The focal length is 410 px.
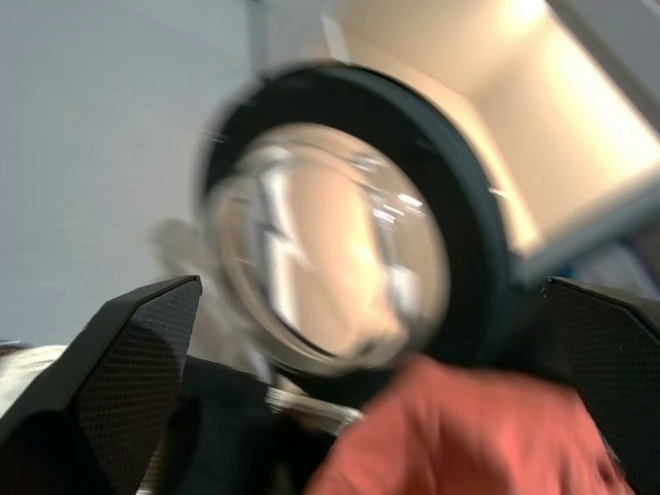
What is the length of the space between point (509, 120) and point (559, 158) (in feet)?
0.279

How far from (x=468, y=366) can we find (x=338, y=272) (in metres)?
0.160

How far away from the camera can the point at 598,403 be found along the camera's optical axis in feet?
0.284

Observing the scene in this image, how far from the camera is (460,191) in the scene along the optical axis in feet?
1.126

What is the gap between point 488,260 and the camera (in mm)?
350

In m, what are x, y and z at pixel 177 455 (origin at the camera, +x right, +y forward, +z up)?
(-0.121, 0.325, -0.166)

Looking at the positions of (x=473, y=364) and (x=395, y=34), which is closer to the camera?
(x=473, y=364)

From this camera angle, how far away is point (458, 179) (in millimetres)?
342

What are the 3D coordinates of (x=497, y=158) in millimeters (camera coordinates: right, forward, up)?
(194, 459, 105)

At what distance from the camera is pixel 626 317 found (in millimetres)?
77

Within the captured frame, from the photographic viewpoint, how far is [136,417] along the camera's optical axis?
7.7 centimetres

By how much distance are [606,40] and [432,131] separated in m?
0.175

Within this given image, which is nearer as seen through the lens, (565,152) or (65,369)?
(65,369)

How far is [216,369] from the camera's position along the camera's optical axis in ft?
1.189

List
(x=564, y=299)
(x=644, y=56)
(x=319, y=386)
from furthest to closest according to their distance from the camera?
(x=319, y=386), (x=644, y=56), (x=564, y=299)

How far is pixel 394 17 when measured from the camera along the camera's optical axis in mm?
703

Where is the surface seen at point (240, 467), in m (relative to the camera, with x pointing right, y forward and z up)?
(-0.072, 0.335, -0.181)

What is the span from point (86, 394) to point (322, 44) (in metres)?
1.034

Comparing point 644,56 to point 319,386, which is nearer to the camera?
point 644,56

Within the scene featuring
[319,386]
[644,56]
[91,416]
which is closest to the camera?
[91,416]

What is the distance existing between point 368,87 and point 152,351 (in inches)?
13.02

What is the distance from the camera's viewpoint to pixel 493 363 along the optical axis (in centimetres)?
40.4

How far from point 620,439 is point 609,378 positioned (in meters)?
0.012
